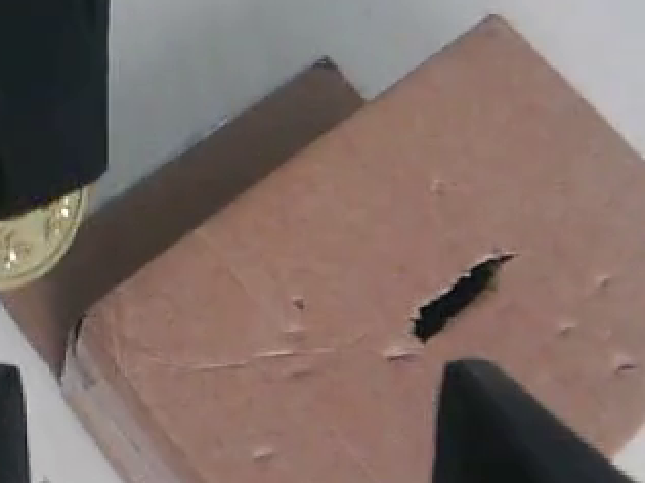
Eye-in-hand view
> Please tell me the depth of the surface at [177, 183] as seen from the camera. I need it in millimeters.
433 mm.
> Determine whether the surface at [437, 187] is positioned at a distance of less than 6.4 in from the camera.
No.
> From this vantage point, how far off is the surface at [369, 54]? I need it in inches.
19.2 in.
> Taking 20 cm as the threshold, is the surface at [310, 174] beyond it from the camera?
Yes.
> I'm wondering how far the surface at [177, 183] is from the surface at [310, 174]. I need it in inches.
4.4 in.
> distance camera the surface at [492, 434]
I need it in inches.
4.0 in.
